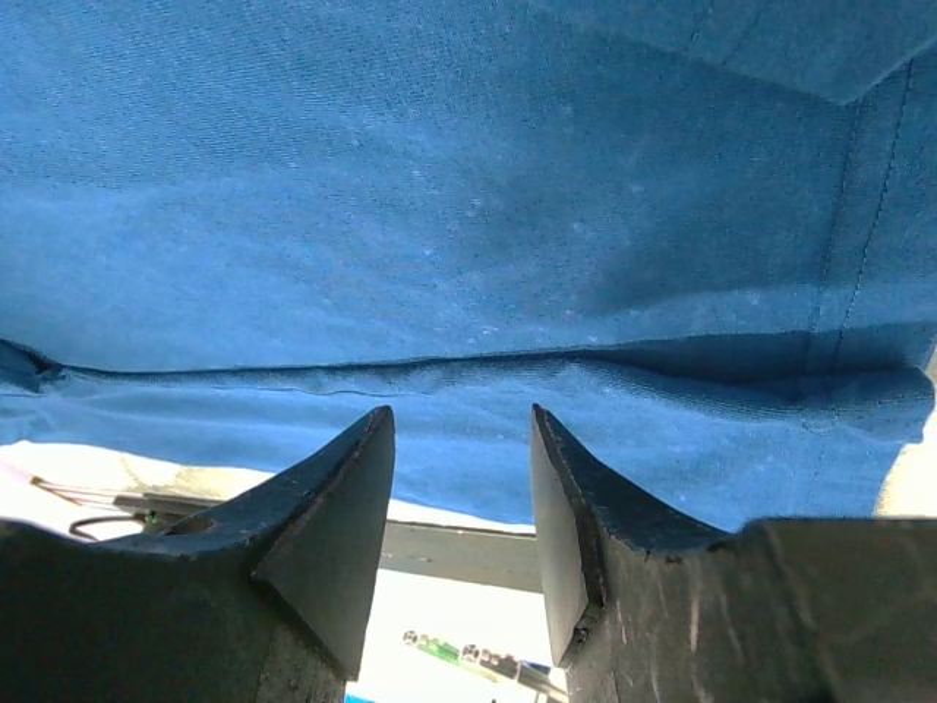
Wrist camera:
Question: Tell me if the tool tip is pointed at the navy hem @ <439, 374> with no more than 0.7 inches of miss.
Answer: no

